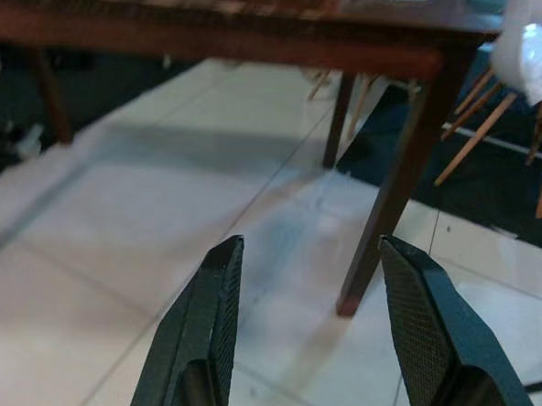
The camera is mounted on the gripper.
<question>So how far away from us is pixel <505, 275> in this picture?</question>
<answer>38.1 in.</answer>
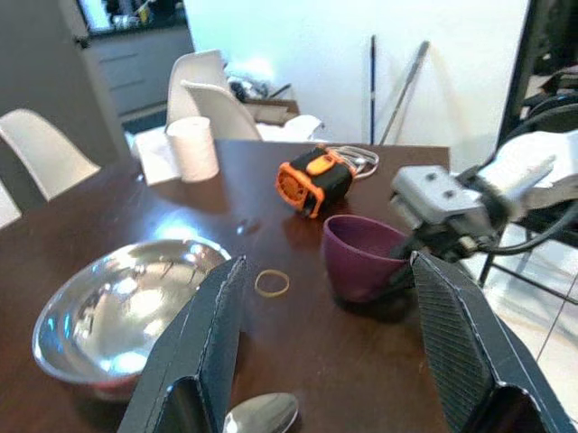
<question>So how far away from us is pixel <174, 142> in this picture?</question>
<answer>24.6 in.</answer>
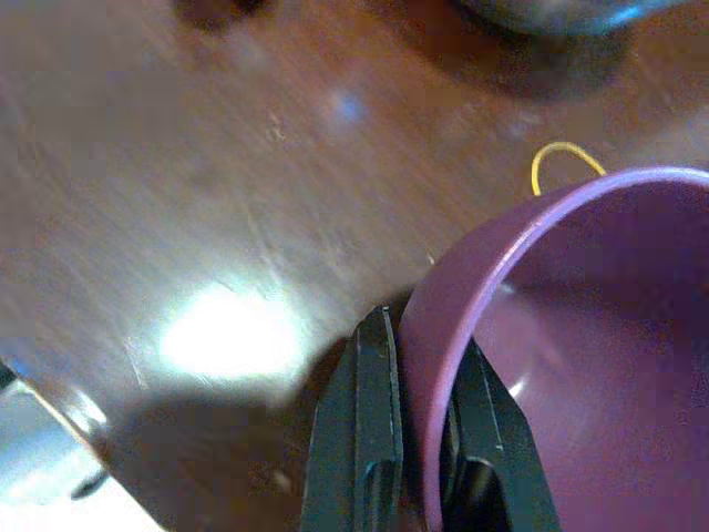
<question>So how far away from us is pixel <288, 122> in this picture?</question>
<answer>6.5 in.</answer>
